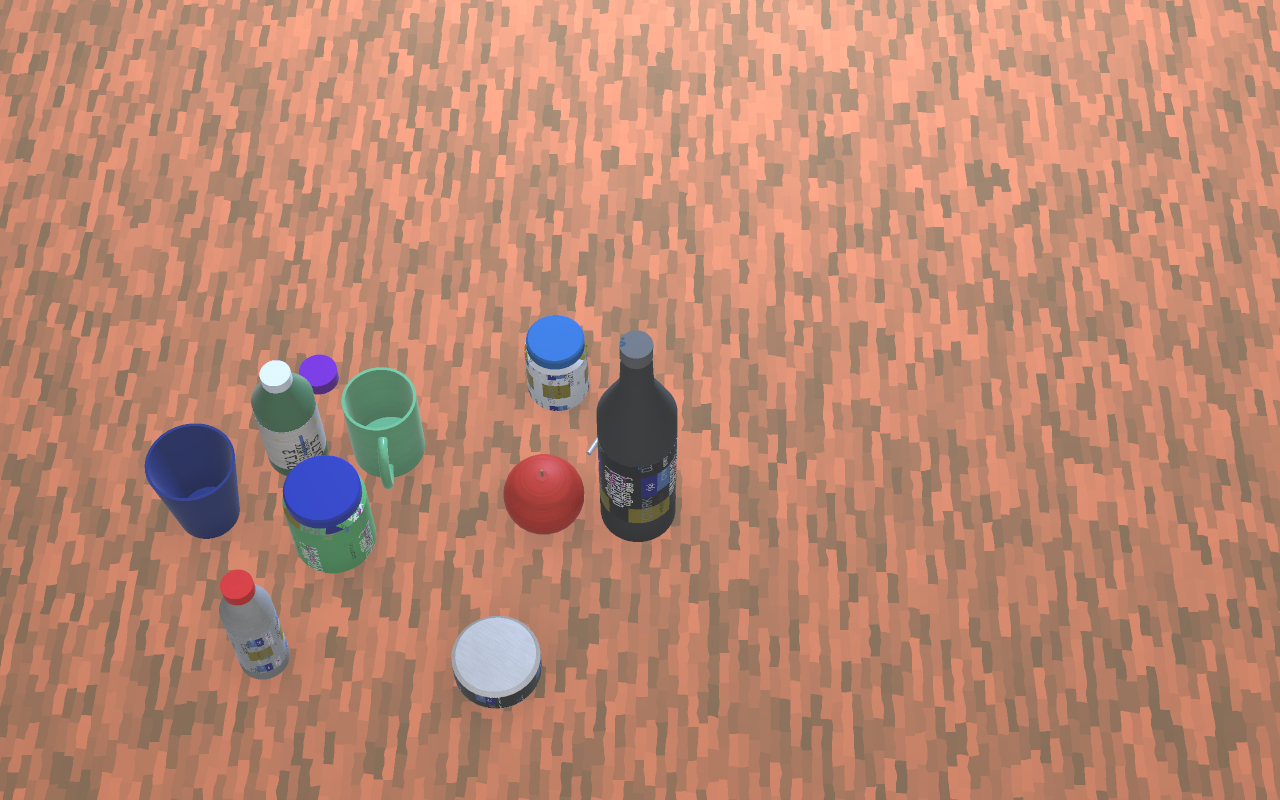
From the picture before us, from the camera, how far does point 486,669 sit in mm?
1875

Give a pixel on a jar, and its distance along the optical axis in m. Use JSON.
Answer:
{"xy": [556, 363], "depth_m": 1.990}

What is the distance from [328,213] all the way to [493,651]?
23.16 inches

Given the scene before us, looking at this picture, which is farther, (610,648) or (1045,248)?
(1045,248)

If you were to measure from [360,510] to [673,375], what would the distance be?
1.246 feet

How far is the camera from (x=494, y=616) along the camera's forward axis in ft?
6.258

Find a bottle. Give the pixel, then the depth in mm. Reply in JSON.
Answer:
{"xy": [287, 417], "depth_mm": 1938}

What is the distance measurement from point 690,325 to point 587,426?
16.7cm

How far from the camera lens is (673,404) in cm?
184.3

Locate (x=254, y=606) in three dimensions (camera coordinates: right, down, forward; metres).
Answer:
(-0.351, 0.188, 1.806)

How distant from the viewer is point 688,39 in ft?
7.681

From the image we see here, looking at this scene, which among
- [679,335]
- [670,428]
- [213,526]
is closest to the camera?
[670,428]

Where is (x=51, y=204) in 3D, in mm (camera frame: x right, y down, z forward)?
(-658, -219, 2215)

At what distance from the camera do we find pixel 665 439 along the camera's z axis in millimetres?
1837

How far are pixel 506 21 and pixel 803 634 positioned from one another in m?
0.862

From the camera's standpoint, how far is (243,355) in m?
2.107

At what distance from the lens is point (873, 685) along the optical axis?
6.243 ft

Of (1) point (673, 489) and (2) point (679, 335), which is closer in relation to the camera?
(1) point (673, 489)

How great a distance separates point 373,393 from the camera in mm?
2018
